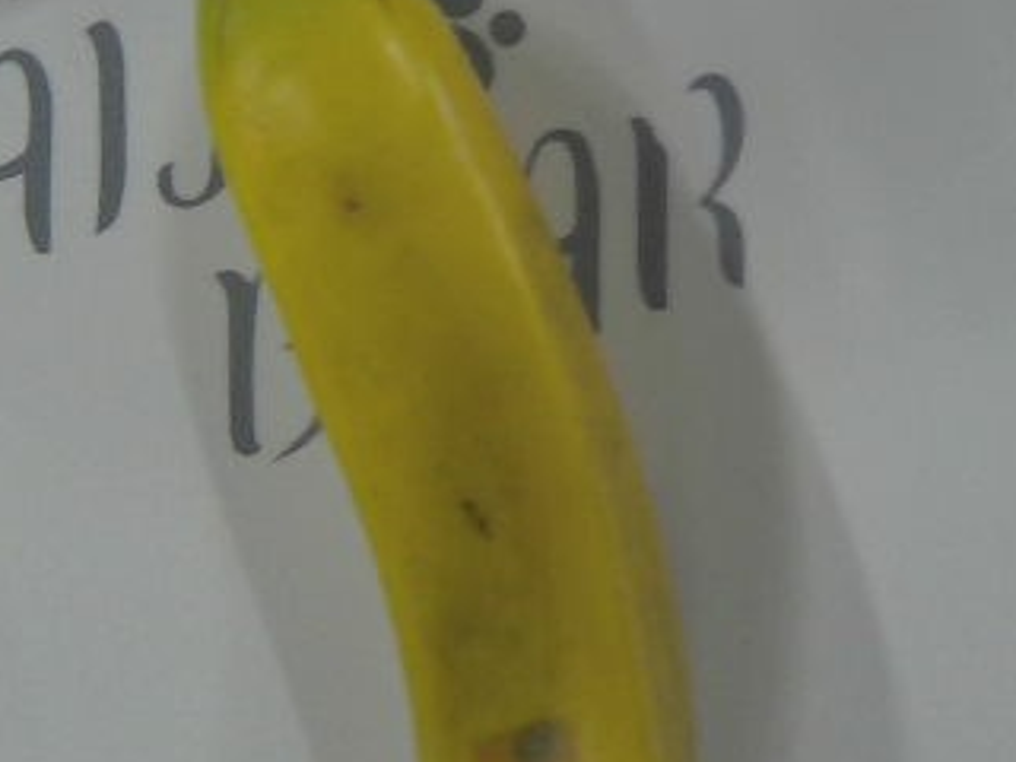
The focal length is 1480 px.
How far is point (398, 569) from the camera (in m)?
0.171
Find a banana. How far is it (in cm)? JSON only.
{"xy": [446, 344], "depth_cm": 17.1}
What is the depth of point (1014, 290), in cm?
20.3
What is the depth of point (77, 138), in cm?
20.7
